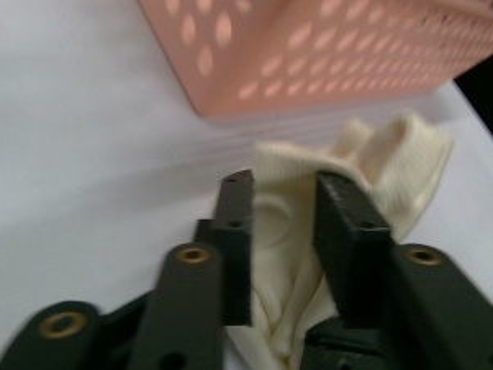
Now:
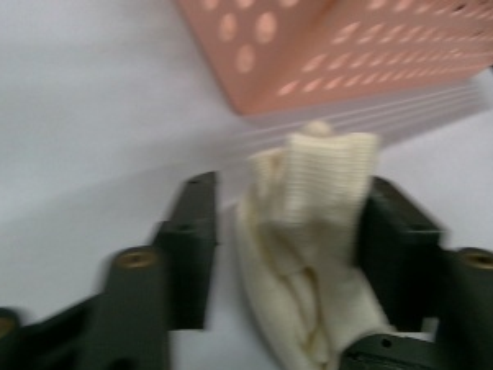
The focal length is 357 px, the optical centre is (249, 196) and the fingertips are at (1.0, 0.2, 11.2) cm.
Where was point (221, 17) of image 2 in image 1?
[182, 19]
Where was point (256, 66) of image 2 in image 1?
[215, 67]
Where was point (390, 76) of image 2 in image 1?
[352, 84]
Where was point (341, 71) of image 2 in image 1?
[300, 76]
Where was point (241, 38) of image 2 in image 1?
[200, 40]
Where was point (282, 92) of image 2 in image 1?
[242, 95]
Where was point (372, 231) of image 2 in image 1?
[327, 229]
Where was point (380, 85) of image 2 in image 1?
[343, 93]
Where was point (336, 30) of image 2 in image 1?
[291, 33]
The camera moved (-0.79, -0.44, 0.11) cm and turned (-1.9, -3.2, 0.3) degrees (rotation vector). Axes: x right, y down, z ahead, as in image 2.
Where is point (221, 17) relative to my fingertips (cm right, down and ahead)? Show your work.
Match in image 1: (182, 19)
Lens distortion: small
Without the rotation = (182, 19) rotated by (1.9, 3.2, -0.3) degrees = (201, 6)
Disparity in x = 201 - 221 = -20 px
Pixels from centre = 201 - 249 = -48 px
Depth = (focal length * move right - pixels from centre * move ahead) / disparity = (357 * (-0.79) - (-48) * 0.11) / (-20) = (-282.03 - (-5.28)) / (-20) = -276.75 / (-20) = 13.8 cm
Right of the camera = (x - centre x) * depth / focal length = (221 - 249) * 13.8 / 357 = -1.1 cm
Down from the camera = (y - centre y) * depth / focal length = (17 - 196) * 13.8 / 357 = -6.9 cm
From the fingertips = (right, down, depth) - fingertips = (-1.1, -6.9, 13.8) - (1.0, 0.2, 11.2) = (-2.1, -7.1, 2.6) cm
Between the fingers? no
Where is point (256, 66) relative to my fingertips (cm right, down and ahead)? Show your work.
Match in image 1: (215, 67)
Lens distortion: small
Without the rotation = (215, 67) rotated by (1.9, 3.2, -0.3) degrees = (234, 54)
Disparity in x = 234 - 256 = -22 px
Pixels from centre = 234 - 249 = -15 px
Depth = (focal length * move right - pixels from centre * move ahead) / disparity = (357 * (-0.79) - (-15) * 0.11) / (-22) = (-282.03 - (-1.65)) / (-22) = -280.38 / (-22) = 12.7 cm
Right of the camera = (x - centre x) * depth / focal length = (256 - 249) * 12.7 / 357 = 0.2 cm
Down from the camera = (y - centre y) * depth / focal length = (66 - 196) * 12.7 / 357 = -4.6 cm
From the fingertips = (right, down, depth) - fingertips = (0.2, -4.6, 12.7) - (1.0, 0.2, 11.2) = (-0.8, -4.8, 1.5) cm
Between the fingers? no
